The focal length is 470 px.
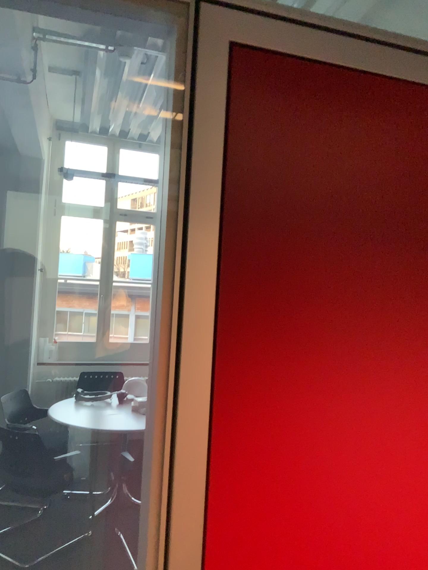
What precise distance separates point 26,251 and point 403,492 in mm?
4703

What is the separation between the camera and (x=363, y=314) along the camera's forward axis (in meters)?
0.79

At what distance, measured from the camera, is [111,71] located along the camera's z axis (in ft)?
12.4

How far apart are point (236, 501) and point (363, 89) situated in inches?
27.3

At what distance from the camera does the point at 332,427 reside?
2.52 feet

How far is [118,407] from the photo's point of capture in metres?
3.91

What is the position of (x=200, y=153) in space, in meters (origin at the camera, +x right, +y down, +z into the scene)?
(-0.02, -0.19, 0.70)

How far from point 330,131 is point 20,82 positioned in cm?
291

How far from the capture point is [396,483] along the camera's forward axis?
80cm

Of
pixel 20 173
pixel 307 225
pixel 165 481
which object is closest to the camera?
pixel 165 481

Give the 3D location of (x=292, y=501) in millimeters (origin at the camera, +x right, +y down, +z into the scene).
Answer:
(124, 349, 742)

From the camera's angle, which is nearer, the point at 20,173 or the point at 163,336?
the point at 163,336

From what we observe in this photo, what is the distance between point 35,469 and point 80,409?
0.66 meters

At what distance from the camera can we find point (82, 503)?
3646mm

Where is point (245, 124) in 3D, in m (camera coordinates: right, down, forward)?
(0.05, -0.24, 0.73)

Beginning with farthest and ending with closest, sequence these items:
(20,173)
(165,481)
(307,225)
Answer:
(20,173), (307,225), (165,481)

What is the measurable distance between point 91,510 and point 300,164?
3.58 metres

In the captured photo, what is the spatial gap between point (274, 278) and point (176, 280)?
0.16m

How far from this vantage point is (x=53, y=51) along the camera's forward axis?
3.45 metres

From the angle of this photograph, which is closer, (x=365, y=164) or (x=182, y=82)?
(x=182, y=82)

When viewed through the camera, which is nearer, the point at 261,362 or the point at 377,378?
the point at 261,362

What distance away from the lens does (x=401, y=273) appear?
0.81m

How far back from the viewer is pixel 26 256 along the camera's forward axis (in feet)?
16.0
